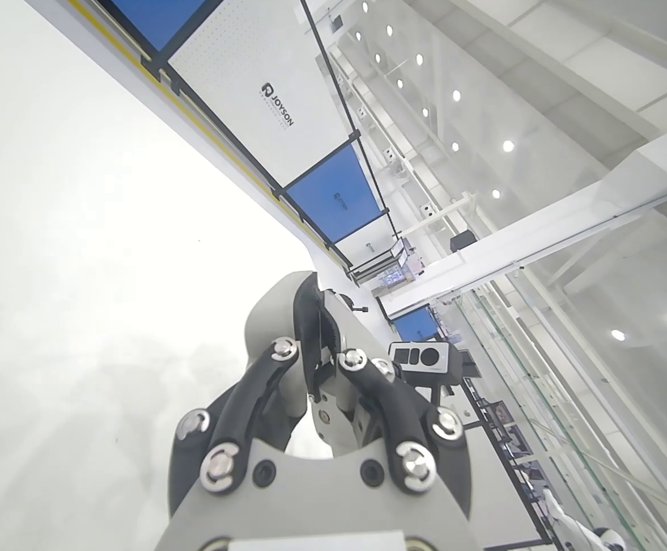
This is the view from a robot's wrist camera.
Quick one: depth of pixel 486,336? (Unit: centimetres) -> It's 527.7 centimetres away.
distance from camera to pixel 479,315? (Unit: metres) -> Close to 5.427 metres.
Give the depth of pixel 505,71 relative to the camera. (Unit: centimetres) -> It's 414.4 centimetres away.
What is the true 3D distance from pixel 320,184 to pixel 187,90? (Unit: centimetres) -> About 141.9 centimetres.
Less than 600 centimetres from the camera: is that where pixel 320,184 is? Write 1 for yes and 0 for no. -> 1
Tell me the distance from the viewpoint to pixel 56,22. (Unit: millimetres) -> Around 1107 millimetres.
